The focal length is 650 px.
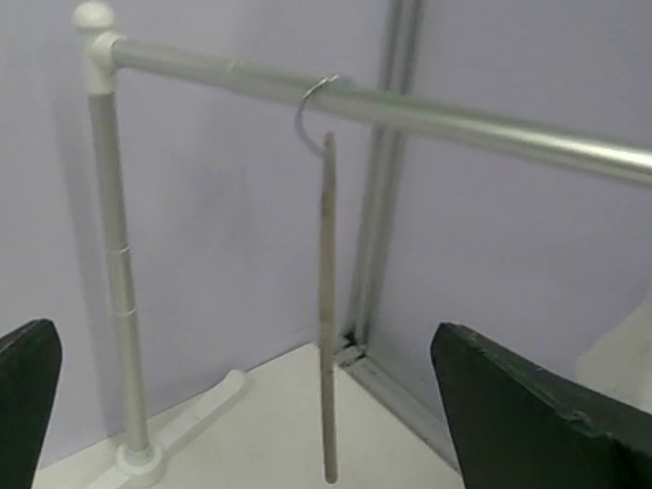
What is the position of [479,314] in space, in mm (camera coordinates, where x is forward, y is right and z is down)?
(830, 191, 89)

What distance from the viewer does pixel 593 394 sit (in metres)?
0.107

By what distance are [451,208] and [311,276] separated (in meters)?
0.215

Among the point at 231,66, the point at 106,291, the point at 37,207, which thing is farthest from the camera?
the point at 106,291

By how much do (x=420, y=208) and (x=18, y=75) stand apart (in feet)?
1.690

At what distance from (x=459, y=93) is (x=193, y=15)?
316 mm

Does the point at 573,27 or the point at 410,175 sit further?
the point at 410,175

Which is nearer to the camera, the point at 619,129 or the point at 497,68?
the point at 619,129

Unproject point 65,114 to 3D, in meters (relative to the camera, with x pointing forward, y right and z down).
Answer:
(0.550, -0.230, -0.115)

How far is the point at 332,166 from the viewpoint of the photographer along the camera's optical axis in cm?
79.9

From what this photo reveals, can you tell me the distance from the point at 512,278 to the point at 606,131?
20.7 cm

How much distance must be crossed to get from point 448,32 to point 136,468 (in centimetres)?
60.8

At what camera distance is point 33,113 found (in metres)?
0.531

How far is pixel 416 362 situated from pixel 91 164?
1.848ft

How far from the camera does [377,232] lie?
0.909m

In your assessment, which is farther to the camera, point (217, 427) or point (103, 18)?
point (217, 427)

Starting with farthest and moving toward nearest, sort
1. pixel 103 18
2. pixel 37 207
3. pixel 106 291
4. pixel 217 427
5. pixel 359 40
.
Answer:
pixel 217 427 → pixel 359 40 → pixel 106 291 → pixel 37 207 → pixel 103 18

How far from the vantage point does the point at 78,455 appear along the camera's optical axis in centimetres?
75.5

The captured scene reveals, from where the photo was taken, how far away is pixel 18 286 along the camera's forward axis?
1.963 feet

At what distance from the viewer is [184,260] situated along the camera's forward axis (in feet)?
2.386

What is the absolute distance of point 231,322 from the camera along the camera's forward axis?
2.742 feet

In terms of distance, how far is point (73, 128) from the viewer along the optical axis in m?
0.561

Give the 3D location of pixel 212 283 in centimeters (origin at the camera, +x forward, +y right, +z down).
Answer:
(77.6, -14.0, 4.7)
